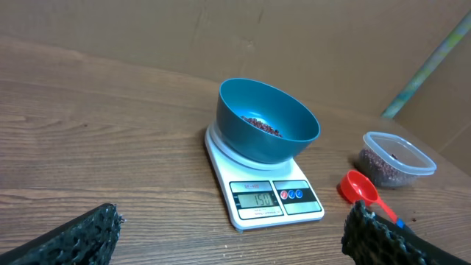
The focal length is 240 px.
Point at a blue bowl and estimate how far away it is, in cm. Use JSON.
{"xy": [251, 99], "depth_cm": 44.1}
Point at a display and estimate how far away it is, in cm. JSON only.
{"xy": [254, 199], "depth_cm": 31.9}
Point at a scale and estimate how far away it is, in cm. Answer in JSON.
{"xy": [270, 197], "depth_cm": 33.3}
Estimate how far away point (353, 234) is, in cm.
9.1
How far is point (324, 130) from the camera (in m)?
0.644
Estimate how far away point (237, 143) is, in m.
0.334
